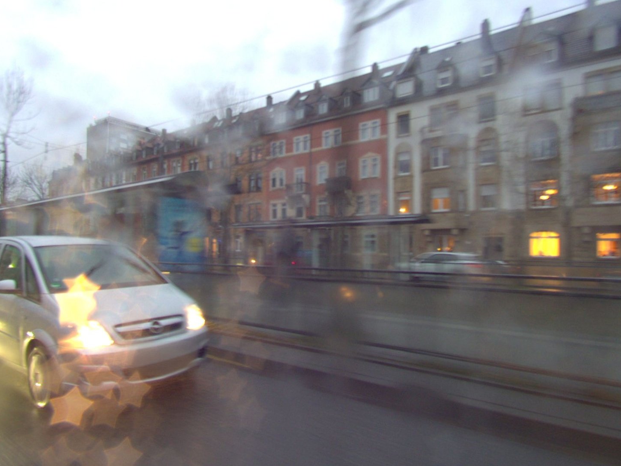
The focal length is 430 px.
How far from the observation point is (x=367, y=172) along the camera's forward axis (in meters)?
41.8

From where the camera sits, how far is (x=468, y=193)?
36.3 metres

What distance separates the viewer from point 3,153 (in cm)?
1468

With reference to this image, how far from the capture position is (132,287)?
511 cm

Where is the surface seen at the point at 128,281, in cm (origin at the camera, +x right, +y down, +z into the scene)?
(-239, 62, 542)

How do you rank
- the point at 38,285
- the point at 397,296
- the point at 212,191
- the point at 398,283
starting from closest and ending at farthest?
the point at 38,285 → the point at 212,191 → the point at 397,296 → the point at 398,283

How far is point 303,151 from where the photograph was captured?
154ft

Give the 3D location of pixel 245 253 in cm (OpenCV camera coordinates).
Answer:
(-329, 99, 2137)

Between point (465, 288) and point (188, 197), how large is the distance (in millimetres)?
11156

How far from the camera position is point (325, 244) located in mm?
45626

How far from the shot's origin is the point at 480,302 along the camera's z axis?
1323 centimetres

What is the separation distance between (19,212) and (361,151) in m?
33.7

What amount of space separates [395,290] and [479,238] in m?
23.5

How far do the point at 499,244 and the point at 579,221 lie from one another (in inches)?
238

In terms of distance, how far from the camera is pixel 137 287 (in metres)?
5.17

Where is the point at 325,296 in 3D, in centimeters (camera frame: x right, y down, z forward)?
(19, 81, 564)

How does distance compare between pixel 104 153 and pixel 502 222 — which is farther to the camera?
pixel 502 222

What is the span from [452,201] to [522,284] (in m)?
22.1

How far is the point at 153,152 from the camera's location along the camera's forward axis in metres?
63.5

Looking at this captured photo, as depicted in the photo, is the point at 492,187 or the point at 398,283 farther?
the point at 492,187

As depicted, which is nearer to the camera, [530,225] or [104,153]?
[104,153]

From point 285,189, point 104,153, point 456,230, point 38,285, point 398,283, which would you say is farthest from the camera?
point 285,189

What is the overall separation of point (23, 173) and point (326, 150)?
2894 cm
